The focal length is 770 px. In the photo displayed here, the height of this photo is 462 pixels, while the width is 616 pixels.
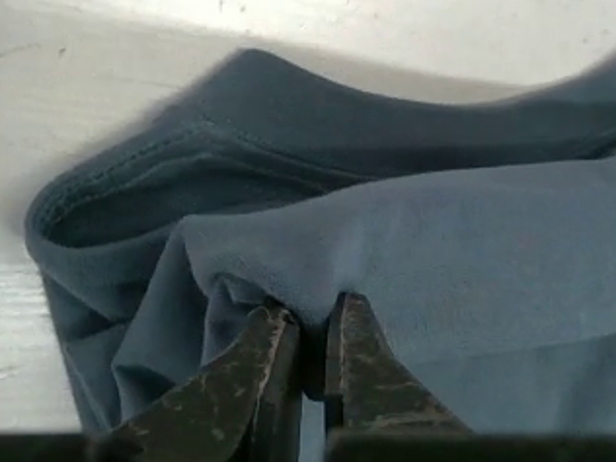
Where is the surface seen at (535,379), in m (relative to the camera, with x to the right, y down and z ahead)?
(0.076, 0.049, 0.252)

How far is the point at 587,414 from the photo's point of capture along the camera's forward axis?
26.3cm

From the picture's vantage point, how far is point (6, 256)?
0.651ft

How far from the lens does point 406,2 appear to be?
0.221 meters

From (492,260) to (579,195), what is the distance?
4.3 centimetres

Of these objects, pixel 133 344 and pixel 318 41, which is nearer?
pixel 133 344

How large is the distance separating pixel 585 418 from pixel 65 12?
21.0 centimetres

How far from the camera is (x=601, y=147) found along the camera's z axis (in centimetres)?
25.1

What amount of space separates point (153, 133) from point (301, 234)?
68 mm

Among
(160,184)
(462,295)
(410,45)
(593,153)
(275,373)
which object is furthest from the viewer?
(593,153)

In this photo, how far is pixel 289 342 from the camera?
12.5 centimetres

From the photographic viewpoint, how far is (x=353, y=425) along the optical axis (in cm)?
8.4

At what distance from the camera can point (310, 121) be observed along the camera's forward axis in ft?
0.696

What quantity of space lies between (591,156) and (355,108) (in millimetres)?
88

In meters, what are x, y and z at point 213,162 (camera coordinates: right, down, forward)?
(-0.025, -0.018, 0.204)

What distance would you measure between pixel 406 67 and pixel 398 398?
153mm

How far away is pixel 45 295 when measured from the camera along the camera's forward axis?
7.96 inches

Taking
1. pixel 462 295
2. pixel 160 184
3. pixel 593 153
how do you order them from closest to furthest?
pixel 462 295 → pixel 160 184 → pixel 593 153

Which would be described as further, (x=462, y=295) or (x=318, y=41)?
(x=318, y=41)

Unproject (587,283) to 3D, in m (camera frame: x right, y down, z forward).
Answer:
(0.076, 0.014, 0.203)

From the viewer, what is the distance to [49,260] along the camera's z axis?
0.189m

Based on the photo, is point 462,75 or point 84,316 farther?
point 462,75

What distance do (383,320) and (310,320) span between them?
32 mm
